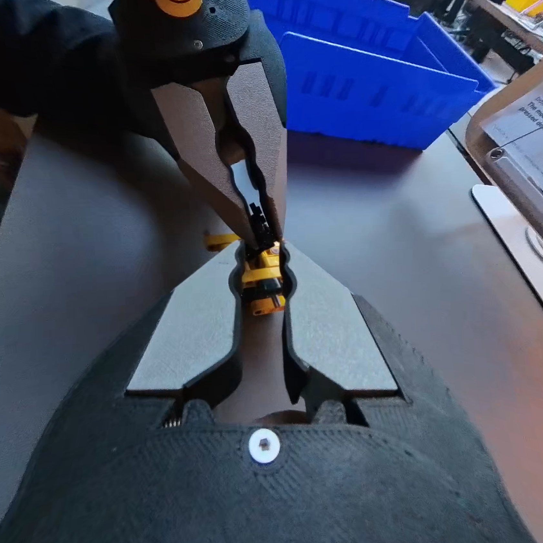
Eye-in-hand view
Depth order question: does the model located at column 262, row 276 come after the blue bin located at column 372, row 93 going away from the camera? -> No.
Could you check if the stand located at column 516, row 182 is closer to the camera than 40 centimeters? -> Yes.
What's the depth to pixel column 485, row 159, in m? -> 0.312 meters.
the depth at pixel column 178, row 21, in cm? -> 13.7 centimeters.
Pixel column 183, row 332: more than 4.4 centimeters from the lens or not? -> Yes.
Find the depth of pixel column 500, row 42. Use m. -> 1.612 meters.
